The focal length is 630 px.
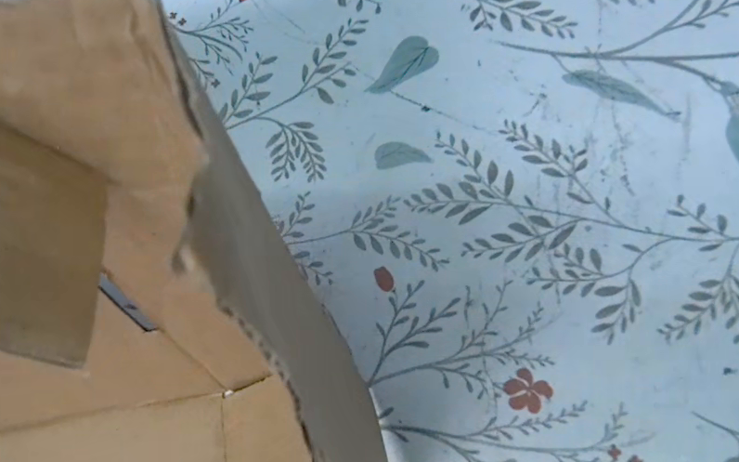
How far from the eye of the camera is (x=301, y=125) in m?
0.268

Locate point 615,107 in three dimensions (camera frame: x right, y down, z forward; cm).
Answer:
(9.0, -4.2, 23.9)

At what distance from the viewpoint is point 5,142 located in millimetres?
117

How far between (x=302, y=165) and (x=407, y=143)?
44 mm

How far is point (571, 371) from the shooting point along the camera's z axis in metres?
0.209

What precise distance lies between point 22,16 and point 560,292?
17.6 cm

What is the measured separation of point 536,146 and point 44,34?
178 millimetres

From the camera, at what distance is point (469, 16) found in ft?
0.879

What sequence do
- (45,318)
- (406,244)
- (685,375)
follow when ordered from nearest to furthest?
(45,318)
(685,375)
(406,244)

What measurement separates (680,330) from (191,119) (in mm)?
170

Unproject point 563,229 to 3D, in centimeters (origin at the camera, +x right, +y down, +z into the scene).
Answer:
(6.9, 0.0, 22.7)

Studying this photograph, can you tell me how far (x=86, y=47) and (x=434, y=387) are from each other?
15.3 centimetres

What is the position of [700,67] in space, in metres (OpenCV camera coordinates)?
(0.120, -0.055, 0.237)

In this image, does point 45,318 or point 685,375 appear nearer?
point 45,318

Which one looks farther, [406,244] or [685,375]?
[406,244]

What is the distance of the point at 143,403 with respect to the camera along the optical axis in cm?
23.3

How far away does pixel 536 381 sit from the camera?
210 mm

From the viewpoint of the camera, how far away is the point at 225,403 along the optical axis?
22.9cm

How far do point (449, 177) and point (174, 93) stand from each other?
0.483 ft

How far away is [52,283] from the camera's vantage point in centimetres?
11.4

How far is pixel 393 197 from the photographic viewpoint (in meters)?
0.247

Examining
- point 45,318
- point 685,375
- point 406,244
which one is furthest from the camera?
point 406,244
